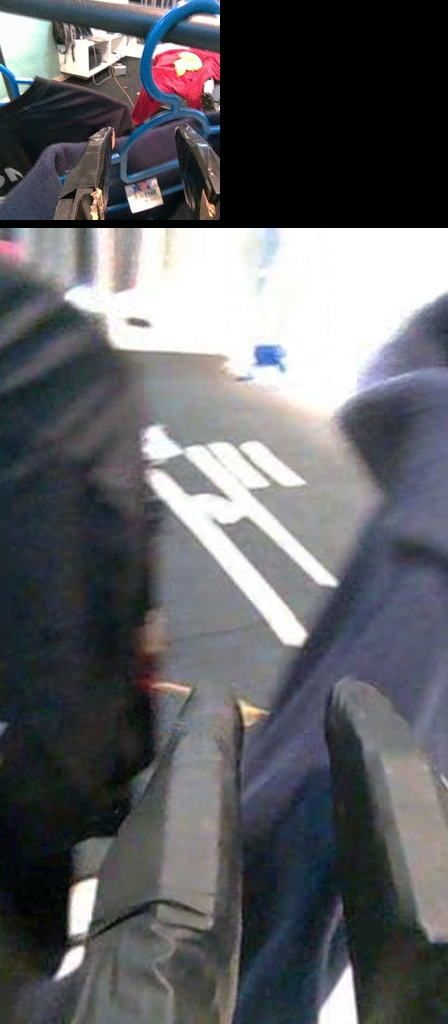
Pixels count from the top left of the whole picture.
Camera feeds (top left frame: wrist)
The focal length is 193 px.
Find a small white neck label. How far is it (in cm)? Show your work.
Location: (143, 196)
Opposite edges: (127, 200), (160, 190)
Apparent size = sqrt((160 - 127)^2 + (200 - 190)^2) = 34 px
Actual size: about 3.3 cm
Depth = focal length * actual size / apparent size = 193 * 3.3 / 34 = 18.7 cm
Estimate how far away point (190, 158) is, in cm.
8.2
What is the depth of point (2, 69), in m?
0.183
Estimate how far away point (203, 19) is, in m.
0.097
